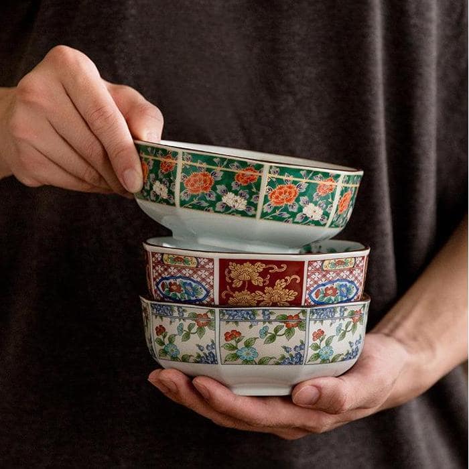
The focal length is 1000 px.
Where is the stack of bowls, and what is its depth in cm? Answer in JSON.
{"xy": [252, 267], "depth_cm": 65.2}
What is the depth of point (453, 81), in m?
0.88
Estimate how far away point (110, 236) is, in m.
0.83
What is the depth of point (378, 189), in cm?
83.6
